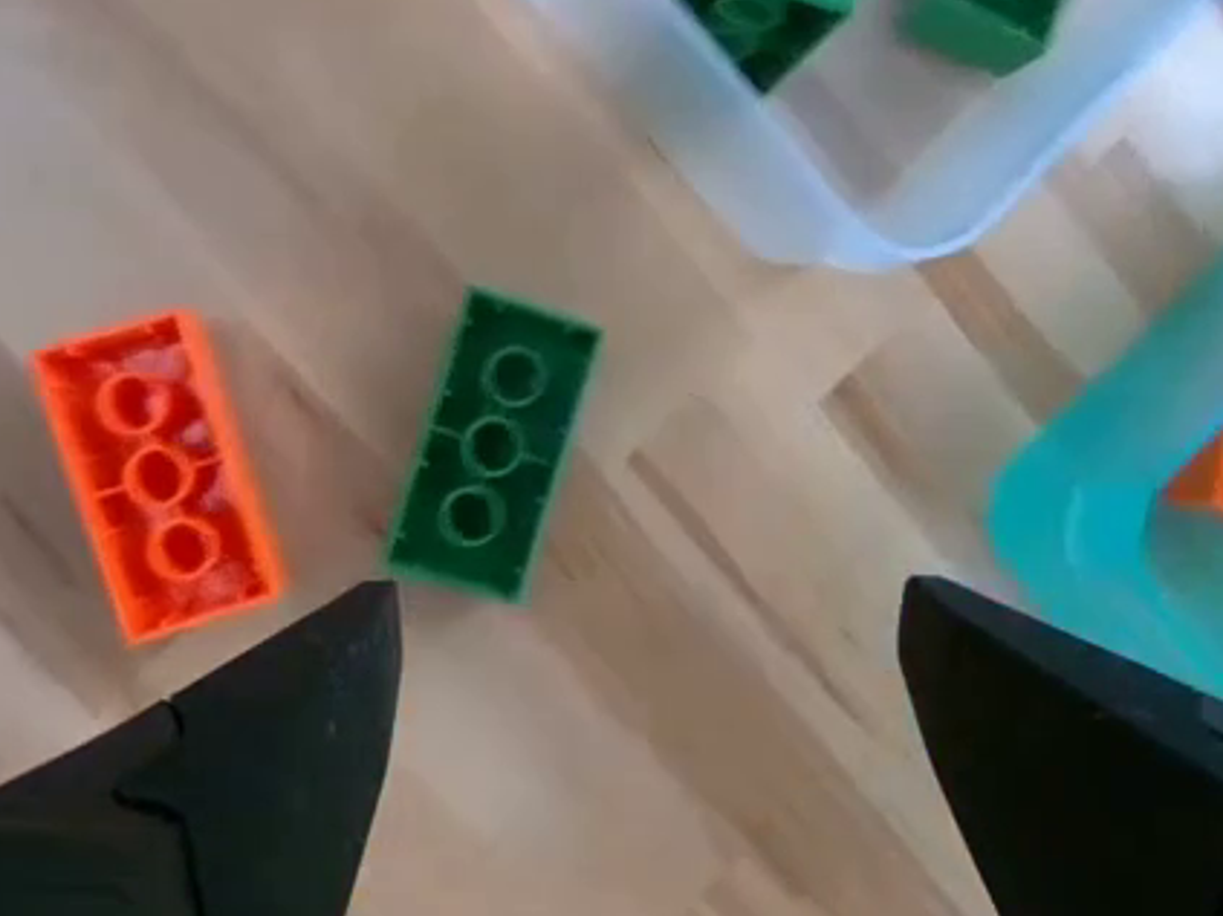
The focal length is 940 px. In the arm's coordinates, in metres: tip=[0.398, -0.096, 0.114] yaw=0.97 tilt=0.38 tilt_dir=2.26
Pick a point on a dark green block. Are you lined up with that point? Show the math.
Dark green block: at (492, 437)
Where the gripper would land: (558, 532)
Gap right in the image ≈ -0.017 m
Gap up in the image ≈ 0.023 m
Image right, in the arm's axes = (cos(yaw), sin(yaw)) = (cos(0.97), sin(0.97)) = (0.565, 0.825)
Image up, in the arm's axes = (-sin(yaw), cos(yaw)) = (-0.825, 0.565)
Move = gap right * image right + gap up * image up = -0.017 * (0.565, 0.825) + 0.023 * (-0.825, 0.565) = (-0.029, -0.001) m
Goal = tip + move = (0.398, -0.096) + (-0.029, -0.001) = (0.369, -0.097) m
Length of the move = sqrt((-0.029)^2 + (-0.001)^2) = 0.029 m
Lined up (within 0.02 m)? 0.029 >= 0.02, so no
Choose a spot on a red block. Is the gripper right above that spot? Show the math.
Red block: at (157, 475)
Where the gripper would land: (558, 532)
Gap right in the image ≈ -0.087 m
Gap up in the image ≈ 0.014 m
Image right, in the arm's axes = (cos(yaw), sin(yaw)) = (cos(0.97), sin(0.97)) = (0.565, 0.825)
Image up, in the arm's axes = (-sin(yaw), cos(yaw)) = (-0.825, 0.565)
Move = gap right * image right + gap up * image up = -0.087 * (0.565, 0.825) + 0.014 * (-0.825, 0.565) = (-0.061, -0.064) m
Goal = tip + move = (0.398, -0.096) + (-0.061, -0.064) = (0.337, -0.160) m
Length of the move = sqrt((-0.061)^2 + (-0.064)^2) = 0.088 m
Lined up (within 0.02 m)? 0.088 >= 0.02, so no
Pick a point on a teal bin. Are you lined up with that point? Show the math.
Teal bin: at (1134, 515)
Where the gripper would land: (558, 532)
Gap right in the image ≈ 0.113 m
Gap up in the image ≈ 0.007 m
Image right, in the arm's axes = (cos(yaw), sin(yaw)) = (cos(0.97), sin(0.97)) = (0.565, 0.825)
Image up, in the arm's axes = (-sin(yaw), cos(yaw)) = (-0.825, 0.565)
Move = gap right * image right + gap up * image up = 0.113 * (0.565, 0.825) + 0.007 * (-0.825, 0.565) = (0.058, 0.097) m
Goal = tip + move = (0.398, -0.096) + (0.058, 0.097) = (0.456, 0.001) m
Length of the move = sqrt(0.058^2 + 0.097^2) = 0.113 m
Lined up (within 0.02 m)? 0.113 >= 0.02, so no
